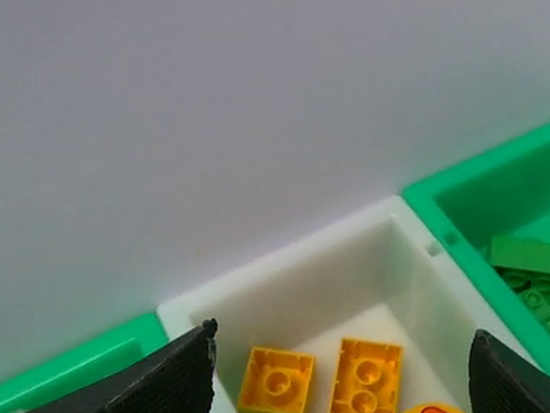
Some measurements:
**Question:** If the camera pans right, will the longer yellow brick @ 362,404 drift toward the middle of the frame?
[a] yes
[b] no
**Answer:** a

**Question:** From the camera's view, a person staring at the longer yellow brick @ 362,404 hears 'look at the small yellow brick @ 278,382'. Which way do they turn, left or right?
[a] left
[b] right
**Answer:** a

